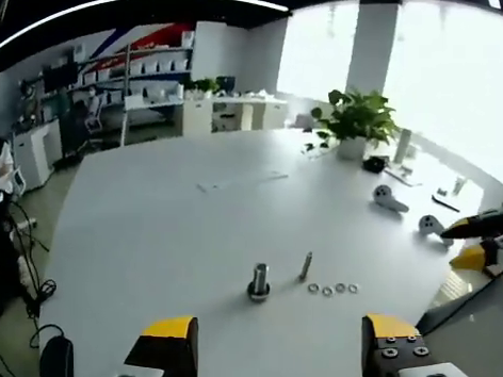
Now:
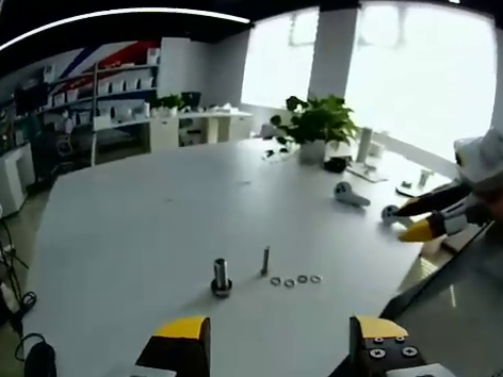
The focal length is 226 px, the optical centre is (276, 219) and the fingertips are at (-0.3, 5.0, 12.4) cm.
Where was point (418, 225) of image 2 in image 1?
[473, 251]
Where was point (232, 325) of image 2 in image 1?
[267, 332]
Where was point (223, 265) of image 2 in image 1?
[264, 271]
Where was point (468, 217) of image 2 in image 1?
out of view
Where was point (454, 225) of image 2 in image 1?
out of view
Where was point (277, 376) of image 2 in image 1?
out of view
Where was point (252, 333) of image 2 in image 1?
[286, 343]
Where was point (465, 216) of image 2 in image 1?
out of view
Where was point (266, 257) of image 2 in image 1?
[308, 263]
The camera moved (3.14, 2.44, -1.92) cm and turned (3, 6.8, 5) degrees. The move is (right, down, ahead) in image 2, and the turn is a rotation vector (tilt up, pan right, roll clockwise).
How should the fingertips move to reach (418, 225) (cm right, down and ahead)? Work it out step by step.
Same point in image 1: (473, 251)
Lens distortion: too large to triangulate
Estimated depth ≈ 25.2 cm
Right of the camera ≈ 18.4 cm
Down from the camera ≈ 0.7 cm
Offset = (right, down, depth) - fingertips = (18.4, 0.7, 25.2) - (-0.3, 5.0, 12.4) = (18.7, -4.3, 12.8) cm
If I closed now, would that point be between the fingertips? no
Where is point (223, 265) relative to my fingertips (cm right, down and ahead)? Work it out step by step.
Same point in image 1: (264, 271)
Lens distortion: small
Corrected for the turn = (264, 271) rotated by (-3, -6.8, -5) degrees = (242, 286)
Shift in y = 286 - 265 = 21 px
Pixels from centre = 286 - 219 = 67 px
Depth = (focal length × move down - pixels from centre × move ahead) / shift = (226 × 2.44 - 67 × (-1.92)) / 21 = (551.44 - (-128.64)) / 21 = 680.08 / 21 = 32.4 cm
Right of the camera ≈ -7.9 cm
Down from the camera ≈ 6.8 cm
Offset = (right, down, depth) - fingertips = (-7.9, 6.8, 32.4) - (-0.3, 5.0, 12.4) = (-7.6, 1.8, 20.0) cm
If I closed now, would that point be between the fingertips? no
